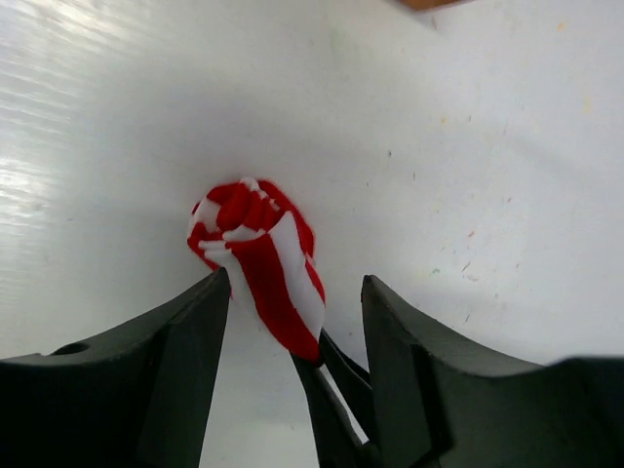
[request] What's the depth of the surface at (x=556, y=97) in this frame?
A. 1.957 m B. 0.529 m C. 0.275 m D. 1.017 m
[reply] C
[request] Need the closer of the surface at (x=166, y=452) and the surface at (x=357, y=442) to the camera.
A. the surface at (x=166, y=452) B. the surface at (x=357, y=442)
[reply] A
[request] how far is it the surface at (x=357, y=442) to the surface at (x=369, y=449)
[reply] 0.007 m
[request] Distance, the surface at (x=556, y=97) to the surface at (x=339, y=447)?
A. 0.433 m B. 1.048 m C. 0.673 m D. 0.278 m
[reply] D
[request] Find the depth of the surface at (x=236, y=221).
A. 0.087 m B. 0.167 m
[reply] B
[request] From where this photo was taken, how far away is the surface at (x=339, y=447)?
A. 0.157 m B. 0.223 m C. 0.315 m D. 0.111 m
[reply] A
